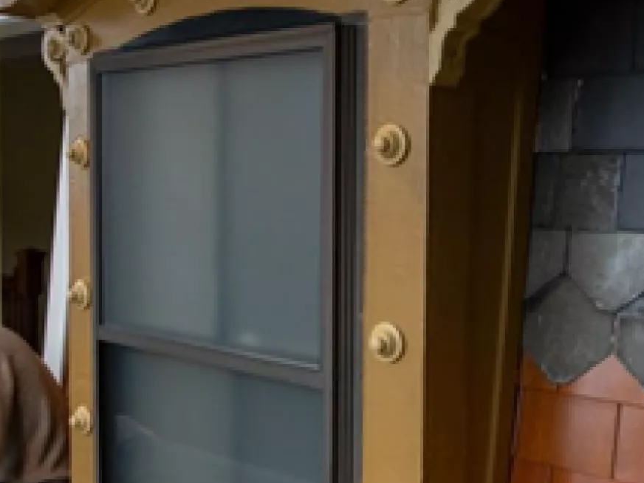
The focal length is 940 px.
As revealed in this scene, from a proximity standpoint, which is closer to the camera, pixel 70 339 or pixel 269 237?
pixel 269 237

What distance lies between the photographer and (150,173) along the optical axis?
5.85ft

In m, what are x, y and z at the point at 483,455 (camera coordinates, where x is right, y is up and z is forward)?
(0.26, -0.34, 1.47)

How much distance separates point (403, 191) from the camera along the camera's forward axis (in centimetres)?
134

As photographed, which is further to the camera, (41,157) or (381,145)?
(41,157)

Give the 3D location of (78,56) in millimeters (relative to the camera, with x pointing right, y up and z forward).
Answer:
(-485, 369, 1924)

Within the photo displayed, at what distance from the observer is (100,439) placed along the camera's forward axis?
1924 millimetres

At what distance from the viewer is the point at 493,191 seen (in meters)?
1.44

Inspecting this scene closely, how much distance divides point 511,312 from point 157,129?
2.42ft

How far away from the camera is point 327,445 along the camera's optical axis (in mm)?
1452

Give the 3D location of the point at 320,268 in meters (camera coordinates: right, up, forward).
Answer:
(0.00, -0.04, 1.46)

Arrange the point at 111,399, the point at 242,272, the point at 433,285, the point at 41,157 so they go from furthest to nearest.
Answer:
the point at 41,157 → the point at 111,399 → the point at 242,272 → the point at 433,285

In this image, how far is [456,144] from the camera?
1.35 m

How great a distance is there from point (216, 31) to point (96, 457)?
35.7 inches

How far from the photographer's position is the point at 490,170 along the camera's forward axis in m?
1.43

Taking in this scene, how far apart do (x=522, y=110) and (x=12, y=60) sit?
360 cm

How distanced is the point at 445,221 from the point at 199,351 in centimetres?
56

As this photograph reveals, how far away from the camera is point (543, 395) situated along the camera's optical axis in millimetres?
1482

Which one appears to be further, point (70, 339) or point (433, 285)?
point (70, 339)

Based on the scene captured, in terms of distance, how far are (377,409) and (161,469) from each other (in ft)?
2.07

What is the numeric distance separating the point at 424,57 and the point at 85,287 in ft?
3.12

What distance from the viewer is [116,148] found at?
1855 millimetres

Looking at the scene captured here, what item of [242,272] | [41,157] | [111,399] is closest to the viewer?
[242,272]
